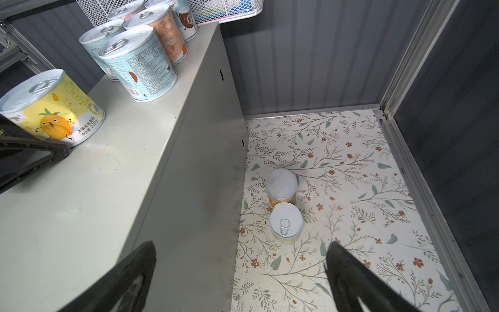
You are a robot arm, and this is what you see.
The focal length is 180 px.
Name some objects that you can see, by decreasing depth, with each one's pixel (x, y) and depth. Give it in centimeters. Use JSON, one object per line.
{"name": "white tin can", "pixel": [281, 185], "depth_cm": 41.9}
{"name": "white tin can", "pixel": [286, 222], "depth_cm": 39.2}
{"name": "light blue tin can", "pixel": [183, 17], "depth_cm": 31.3}
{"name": "light blue tin can", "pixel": [94, 39], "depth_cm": 26.3}
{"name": "orange tin can", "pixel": [160, 17], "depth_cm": 25.6}
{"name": "gray metal cabinet", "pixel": [191, 219], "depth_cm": 23.4}
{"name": "light blue tin can", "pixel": [136, 55], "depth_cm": 21.3}
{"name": "yellow tin can", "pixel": [48, 105], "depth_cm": 18.6}

